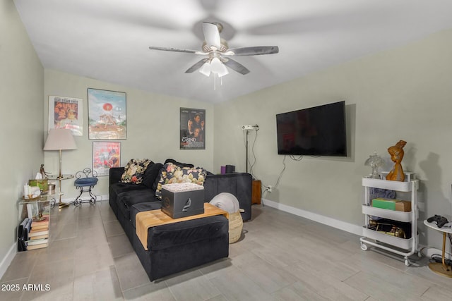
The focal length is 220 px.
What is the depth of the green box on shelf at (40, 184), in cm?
290.8
